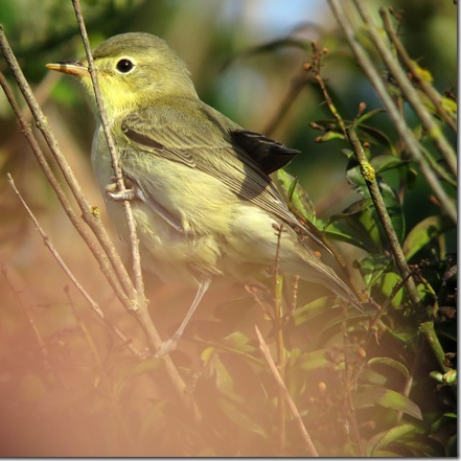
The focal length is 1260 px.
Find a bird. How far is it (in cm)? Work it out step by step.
Position in the image: (193, 177)
Edges: (93, 51), (360, 308)
Size in the image = √((360 - 93)² + (308 - 51)²) = 371 px
True size ≈ 12.2 cm
Depth = focal length × true size / size in the image = 1260 × 12.2 / 371 = 41.4 cm
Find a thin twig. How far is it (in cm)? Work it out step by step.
Position in the image: (69, 272)
Edges: (6, 176), (136, 355)
Size in the image = √((136 - 6)² + (355 - 176)²) = 221 px
True size ≈ 6.1 cm
Depth = focal length × true size / size in the image = 1260 × 6.1 / 221 = 34.8 cm
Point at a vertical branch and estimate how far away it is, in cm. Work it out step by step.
Position in the image: (395, 246)
Edges: (349, 129), (443, 369)
Size in the image = √((443 - 349)² + (369 - 129)²) = 258 px
True size ≈ 6.9 cm
Depth = focal length × true size / size in the image = 1260 × 6.9 / 258 = 33.7 cm
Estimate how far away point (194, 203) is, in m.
0.408
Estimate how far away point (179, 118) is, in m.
0.437
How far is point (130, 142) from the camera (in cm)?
41.9
